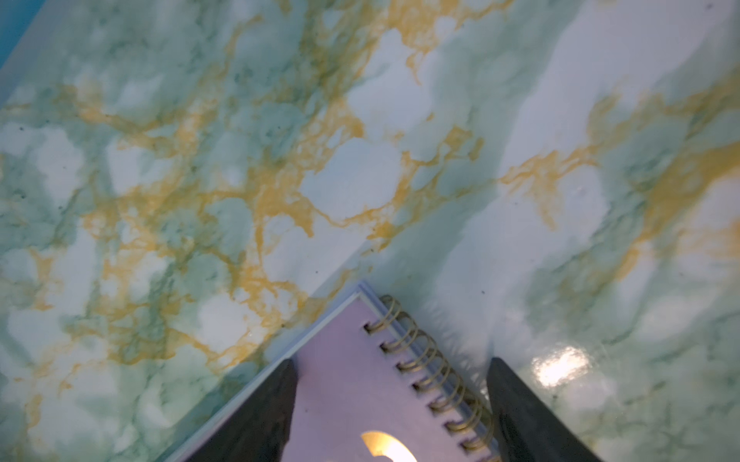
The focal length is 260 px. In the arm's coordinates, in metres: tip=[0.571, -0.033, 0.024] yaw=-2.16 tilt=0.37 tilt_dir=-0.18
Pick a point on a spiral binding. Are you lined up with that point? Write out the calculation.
Spiral binding: pixel (433, 382)
Going straight down, the gripper lands at: (387, 365)
Offset right in the picture ~ 0.018 m
Offset up in the picture ~ -0.005 m
Picture right, in the arm's axes = (cos(yaw), sin(yaw)) = (cos(-2.16), sin(-2.16)) = (-0.556, -0.831)
Picture up, in the arm's axes = (-sin(yaw), cos(yaw)) = (0.831, -0.556)
Move = offset right * picture right + offset up * picture up = 0.018 * (-0.556, -0.831) + (-0.005) * (0.831, -0.556) = (-0.014, -0.012) m
New position = tip + move = (0.571, -0.033) + (-0.014, -0.012) = (0.557, -0.045) m
Distance to move = sqrt((-0.014)**2 + (-0.012)**2) = 0.018 m
Lined up (within 0.02 m)? 0.018 < 0.02, so yes
